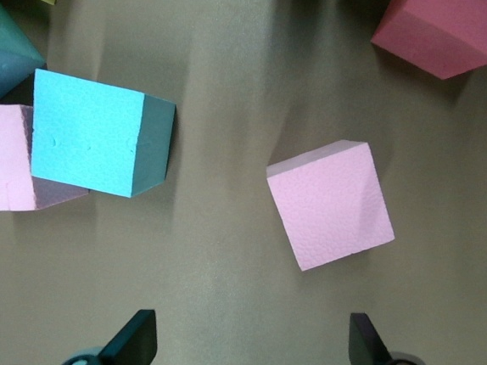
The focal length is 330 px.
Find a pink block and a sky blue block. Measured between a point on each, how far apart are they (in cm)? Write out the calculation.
Pink block: at (327, 193), depth ≈ 18.6 cm
Sky blue block: at (103, 136), depth ≈ 18.2 cm
Difference across the image ≈ 12.9 cm
Depth difference = 18.6 - 18.2 = 0.4 cm
Distance = √(difference across the image² + depth difference²) = √(12.9² + 0.4²) = 12.9 cm
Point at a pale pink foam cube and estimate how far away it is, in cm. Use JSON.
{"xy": [23, 193], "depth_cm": 19.0}
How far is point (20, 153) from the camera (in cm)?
18.5
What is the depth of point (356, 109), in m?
0.236
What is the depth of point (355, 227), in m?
0.190
